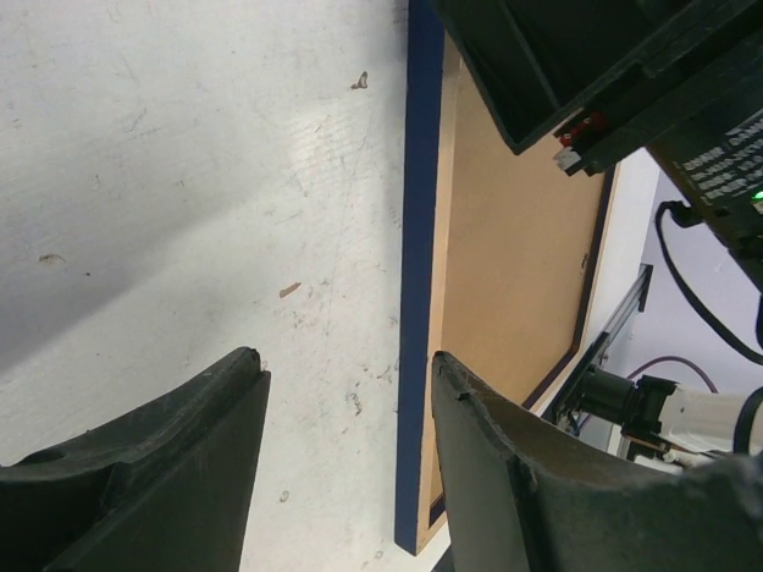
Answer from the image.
Input: Left or right of the claw is the brown backing board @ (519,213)? Return JSON.
Output: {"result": "right"}
Input: Robot self-check: advance 10 inches in gripper direction; still short of the brown backing board? Return JSON.
Output: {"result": false}
